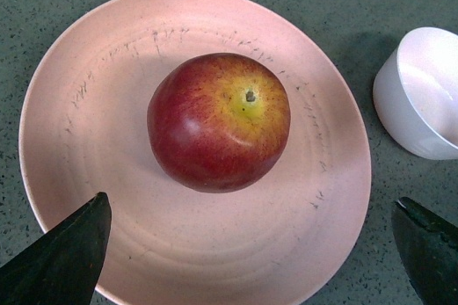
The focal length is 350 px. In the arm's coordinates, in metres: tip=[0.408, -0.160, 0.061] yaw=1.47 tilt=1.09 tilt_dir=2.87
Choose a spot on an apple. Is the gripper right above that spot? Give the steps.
Apple: at (220, 116)
Where the gripper would land: (166, 272)
Error right in the image: about 0.006 m
Error up in the image: about 0.060 m
Image right, in the arm's axes = (cos(yaw), sin(yaw)) = (cos(1.47), sin(1.47)) = (0.101, 0.995)
Image up, in the arm's axes = (-sin(yaw), cos(yaw)) = (-0.995, 0.101)
Move = error right * image right + error up * image up = 0.006 * (0.101, 0.995) + 0.060 * (-0.995, 0.101) = (-0.059, 0.012) m
Goal = tip + move = (0.408, -0.160) + (-0.059, 0.012) = (0.349, -0.148) m
Length of the move = sqrt((-0.059)^2 + 0.012^2) = 0.060 m
Lined up (within 0.02 m)? 0.060 >= 0.02, so no
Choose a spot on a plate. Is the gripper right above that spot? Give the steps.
Plate: at (196, 260)
Where the gripper would land: (166, 272)
Error right in the image: about 0.017 m
Error up in the image: about 0.008 m
Image right, in the arm's axes = (cos(yaw), sin(yaw)) = (cos(1.47), sin(1.47)) = (0.101, 0.995)
Image up, in the arm's axes = (-sin(yaw), cos(yaw)) = (-0.995, 0.101)
Move = error right * image right + error up * image up = 0.017 * (0.101, 0.995) + 0.008 * (-0.995, 0.101) = (-0.006, 0.018) m
Goal = tip + move = (0.408, -0.160) + (-0.006, 0.018) = (0.402, -0.142) m
Length of the move = sqrt((-0.006)^2 + 0.018^2) = 0.019 m
Lined up (within 0.02 m)? 0.019 < 0.02, so yes
